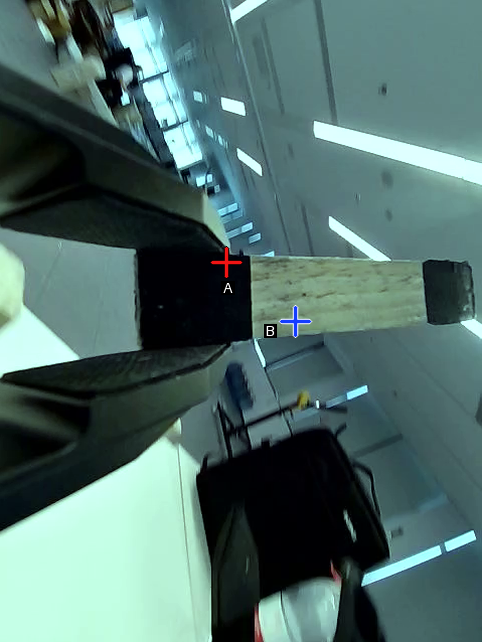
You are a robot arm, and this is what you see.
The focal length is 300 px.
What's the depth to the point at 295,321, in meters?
0.105
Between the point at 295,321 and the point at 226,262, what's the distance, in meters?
0.031
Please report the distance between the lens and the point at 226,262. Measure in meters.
0.096
